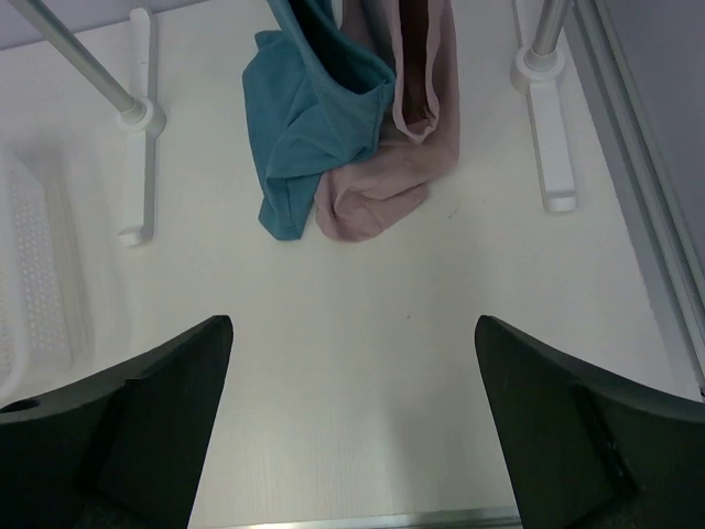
Between the point at <622, 78> and the point at <68, 406>, the one that comes first in depth is the point at <68, 406>.
In camera coordinates, the point at <689, 420> has a depth of 6.1cm.
Weighing the point at <459, 21> against the table near <364, 320> for camera distance, the nearer is the table near <364, 320>.
The point at <195, 55> has a depth from the camera of 61.4cm.
The segment joining the table near <364, 320> and the point at <368, 317> has a length of 0.5cm.
